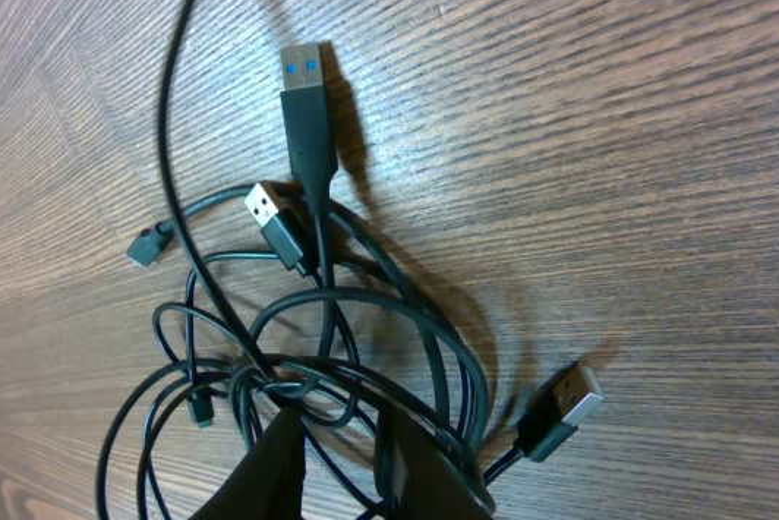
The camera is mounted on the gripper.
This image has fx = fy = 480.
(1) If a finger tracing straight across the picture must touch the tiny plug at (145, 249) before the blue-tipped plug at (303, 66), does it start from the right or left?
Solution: left
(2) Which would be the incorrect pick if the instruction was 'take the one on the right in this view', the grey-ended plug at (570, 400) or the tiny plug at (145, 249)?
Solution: the tiny plug
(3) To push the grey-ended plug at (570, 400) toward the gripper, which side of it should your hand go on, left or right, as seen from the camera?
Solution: right
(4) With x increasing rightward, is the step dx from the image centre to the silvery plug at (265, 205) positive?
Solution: no
